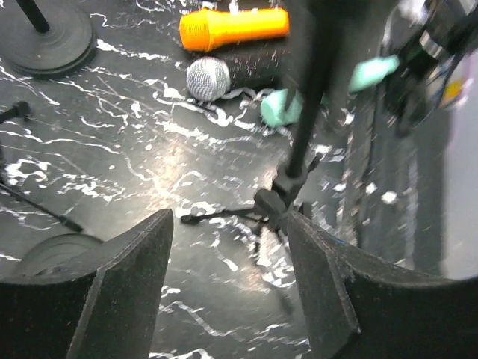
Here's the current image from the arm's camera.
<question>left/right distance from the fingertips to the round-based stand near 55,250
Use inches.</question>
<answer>Around 7 inches left.</answer>
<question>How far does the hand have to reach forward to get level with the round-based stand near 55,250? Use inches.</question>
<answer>Around 2 inches forward.</answer>
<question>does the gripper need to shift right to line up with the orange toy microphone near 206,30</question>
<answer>nope</answer>
